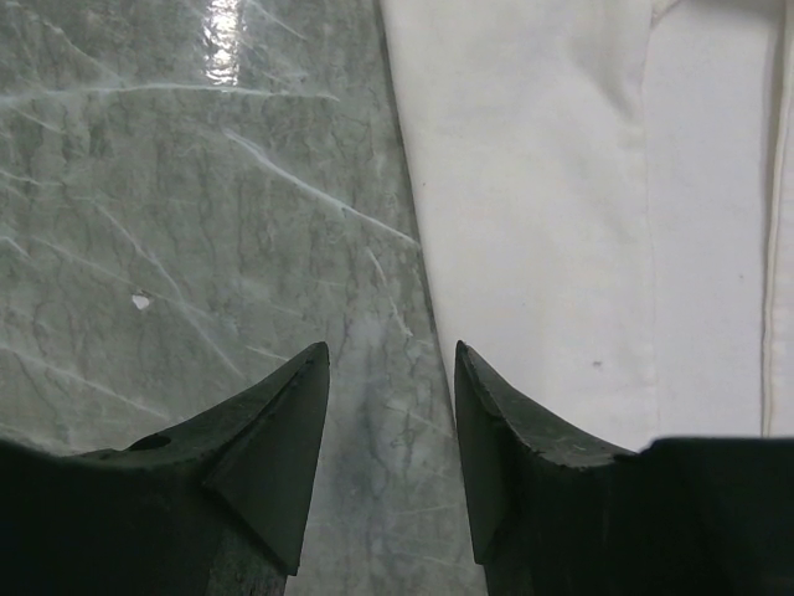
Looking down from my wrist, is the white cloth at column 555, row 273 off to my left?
No.

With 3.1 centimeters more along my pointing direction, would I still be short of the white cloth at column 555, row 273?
Yes.

